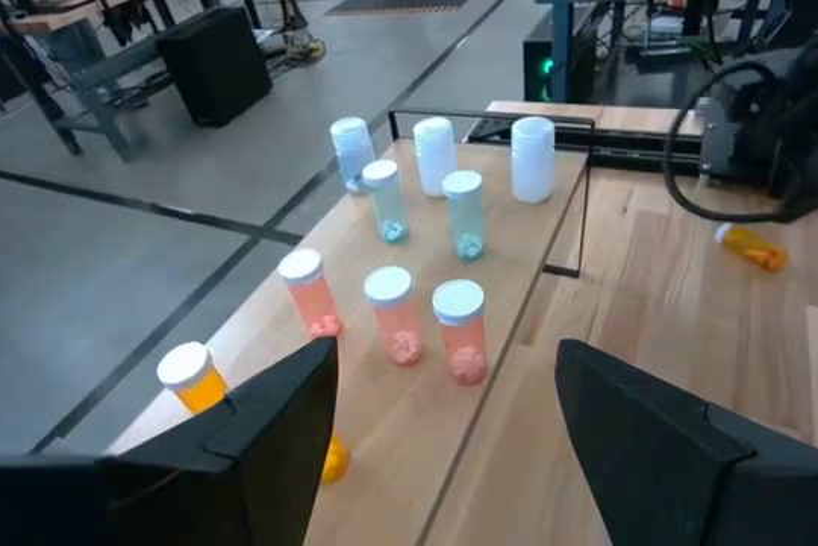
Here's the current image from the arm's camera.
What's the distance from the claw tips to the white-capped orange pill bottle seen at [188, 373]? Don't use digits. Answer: Nineteen centimetres
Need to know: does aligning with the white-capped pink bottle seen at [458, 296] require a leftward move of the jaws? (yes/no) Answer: No
